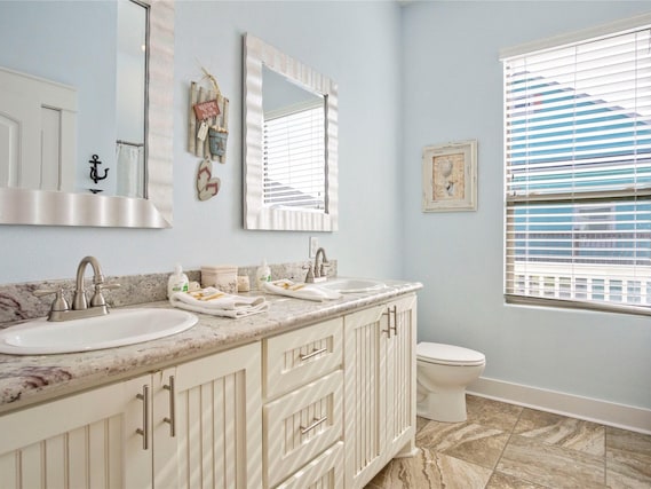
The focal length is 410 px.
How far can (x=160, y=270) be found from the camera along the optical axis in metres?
1.52

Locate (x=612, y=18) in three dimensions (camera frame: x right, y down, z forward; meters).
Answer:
(1.72, -1.35, 2.46)

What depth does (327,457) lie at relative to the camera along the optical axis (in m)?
1.48

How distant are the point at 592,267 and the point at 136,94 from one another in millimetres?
2668

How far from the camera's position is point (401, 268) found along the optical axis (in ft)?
10.5

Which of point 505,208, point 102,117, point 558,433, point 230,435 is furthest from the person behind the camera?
point 505,208

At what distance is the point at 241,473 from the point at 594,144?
2670mm

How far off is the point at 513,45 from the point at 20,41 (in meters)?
2.80

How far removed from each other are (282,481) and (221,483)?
0.27m

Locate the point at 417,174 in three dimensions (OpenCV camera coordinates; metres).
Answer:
(0.71, -0.54, 3.17)

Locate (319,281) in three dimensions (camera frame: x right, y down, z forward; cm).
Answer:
(-3, 19, 215)

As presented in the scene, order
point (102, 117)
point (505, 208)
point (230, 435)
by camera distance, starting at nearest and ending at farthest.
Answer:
point (230, 435), point (102, 117), point (505, 208)

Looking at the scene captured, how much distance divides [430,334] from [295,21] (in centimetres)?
232

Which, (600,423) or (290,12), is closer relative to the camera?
(290,12)

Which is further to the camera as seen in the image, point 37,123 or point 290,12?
point 290,12

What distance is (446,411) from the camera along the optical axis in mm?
2519

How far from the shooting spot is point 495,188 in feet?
9.35

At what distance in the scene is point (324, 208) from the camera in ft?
7.81

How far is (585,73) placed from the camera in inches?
102

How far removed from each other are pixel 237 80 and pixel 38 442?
1.55 metres

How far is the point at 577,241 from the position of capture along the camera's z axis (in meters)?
2.60

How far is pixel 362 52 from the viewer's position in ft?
8.93

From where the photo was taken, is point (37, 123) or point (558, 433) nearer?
point (37, 123)
